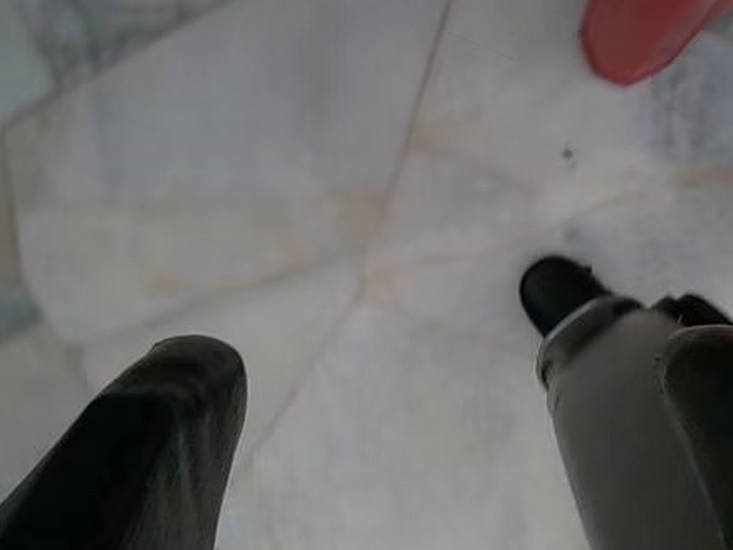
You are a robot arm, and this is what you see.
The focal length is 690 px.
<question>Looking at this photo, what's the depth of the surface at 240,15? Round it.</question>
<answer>~0.65 m</answer>
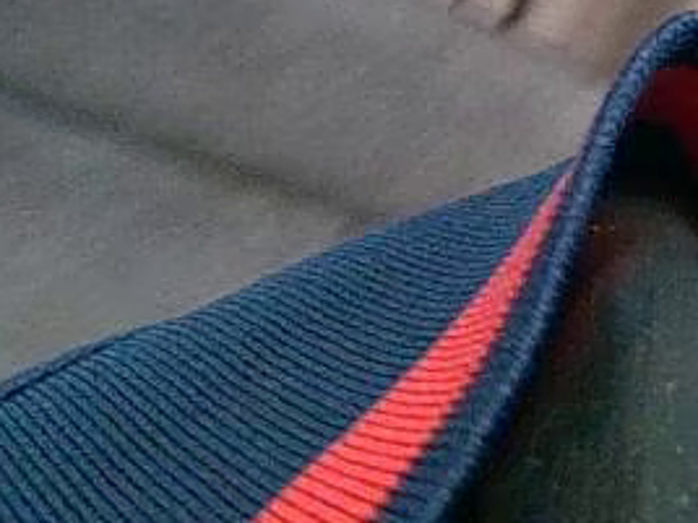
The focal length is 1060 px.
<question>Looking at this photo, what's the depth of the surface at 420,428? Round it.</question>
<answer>~0.07 m</answer>
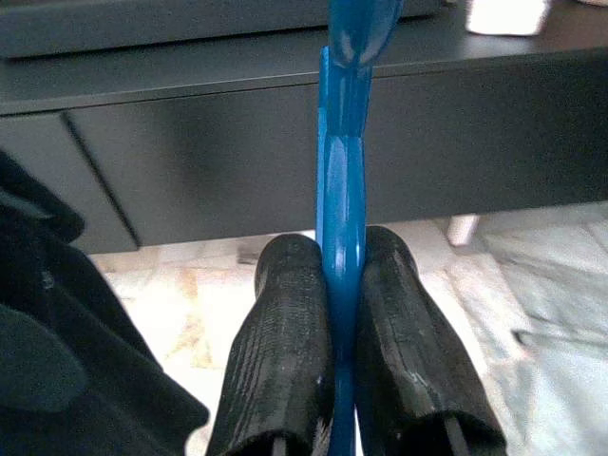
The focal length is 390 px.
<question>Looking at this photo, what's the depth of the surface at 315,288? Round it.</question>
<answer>~0.07 m</answer>
